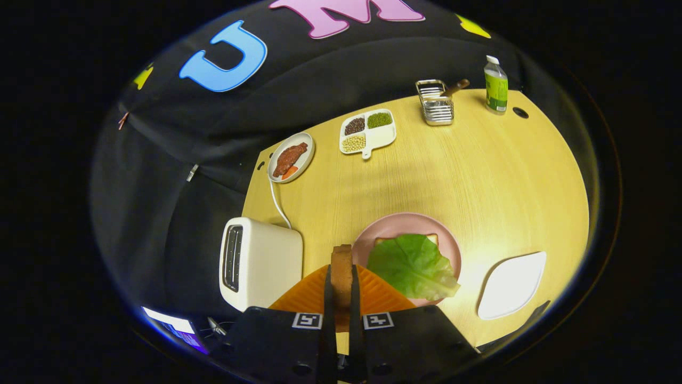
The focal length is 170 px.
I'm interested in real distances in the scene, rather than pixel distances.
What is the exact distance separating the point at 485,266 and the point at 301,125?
2.470ft

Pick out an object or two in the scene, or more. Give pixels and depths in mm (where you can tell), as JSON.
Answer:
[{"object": "wire rack", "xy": [435, 102]}, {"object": "white toaster", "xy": [258, 261], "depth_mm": 257}, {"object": "empty white tray", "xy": [511, 285]}, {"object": "wooden table", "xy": [479, 176], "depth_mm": 263}, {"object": "bottle", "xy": [495, 85]}, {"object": "green leaf", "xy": [413, 266], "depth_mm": 237}]

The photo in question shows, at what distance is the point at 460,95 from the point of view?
0.340 m

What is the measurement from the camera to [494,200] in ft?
0.768

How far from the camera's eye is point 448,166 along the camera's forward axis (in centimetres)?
30.4

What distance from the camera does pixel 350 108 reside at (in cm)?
54.4

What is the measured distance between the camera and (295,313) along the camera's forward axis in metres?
0.067

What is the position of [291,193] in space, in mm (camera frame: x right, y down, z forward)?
(-158, -17, 496)

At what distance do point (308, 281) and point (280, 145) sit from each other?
610 mm

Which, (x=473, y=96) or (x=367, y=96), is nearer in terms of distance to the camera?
(x=473, y=96)

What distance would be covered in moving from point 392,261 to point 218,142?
90.6 centimetres

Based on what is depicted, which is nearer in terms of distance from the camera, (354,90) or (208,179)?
(354,90)

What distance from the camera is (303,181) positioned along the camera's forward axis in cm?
49.3

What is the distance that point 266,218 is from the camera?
50.8 cm

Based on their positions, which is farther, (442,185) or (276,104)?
(276,104)

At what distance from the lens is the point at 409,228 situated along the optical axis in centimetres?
28.5

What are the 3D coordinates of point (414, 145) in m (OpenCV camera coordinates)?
(0.159, -0.141, 0.362)

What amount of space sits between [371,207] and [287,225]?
0.779ft
